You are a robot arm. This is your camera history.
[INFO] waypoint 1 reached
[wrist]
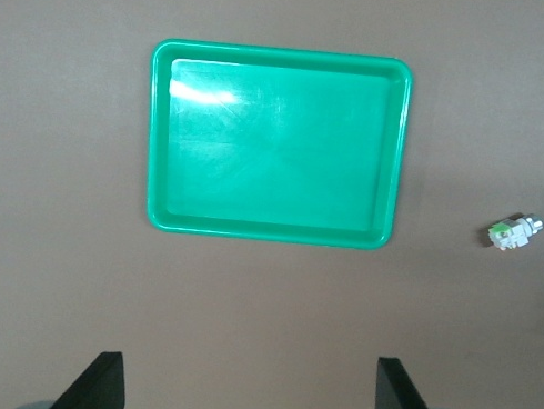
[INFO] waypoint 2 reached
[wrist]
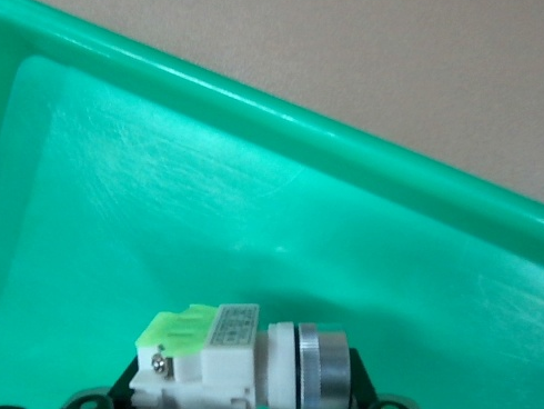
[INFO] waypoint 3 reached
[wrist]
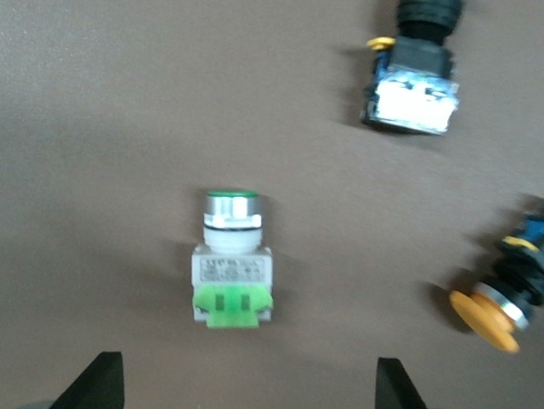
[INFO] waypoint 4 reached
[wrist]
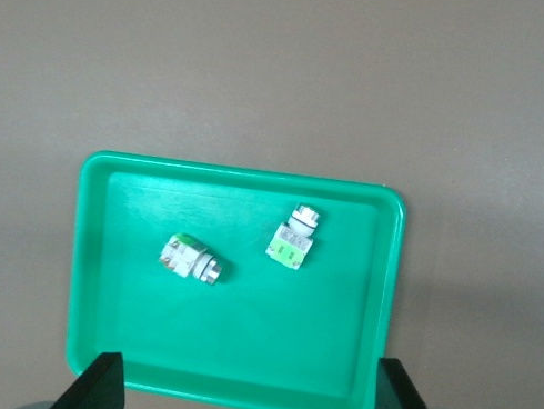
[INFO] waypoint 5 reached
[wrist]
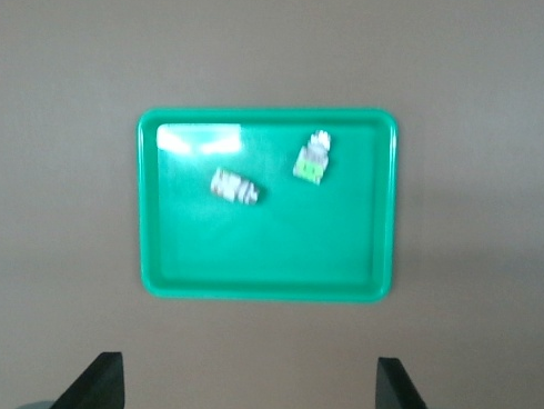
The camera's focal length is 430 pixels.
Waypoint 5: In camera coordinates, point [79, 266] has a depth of 61.7cm.
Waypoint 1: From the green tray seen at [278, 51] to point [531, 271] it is 48.0cm.
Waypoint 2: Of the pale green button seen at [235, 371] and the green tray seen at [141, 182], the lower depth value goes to the pale green button.
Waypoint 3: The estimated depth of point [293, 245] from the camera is 22.6cm.
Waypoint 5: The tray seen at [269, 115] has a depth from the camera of 55.7cm.
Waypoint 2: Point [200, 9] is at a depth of 19.4cm.
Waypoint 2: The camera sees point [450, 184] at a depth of 15.7cm.
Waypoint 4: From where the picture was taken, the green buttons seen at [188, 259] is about 43.4cm away.
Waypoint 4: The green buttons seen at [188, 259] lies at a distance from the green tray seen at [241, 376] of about 15.0cm.
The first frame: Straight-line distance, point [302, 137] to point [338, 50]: 12.3cm.
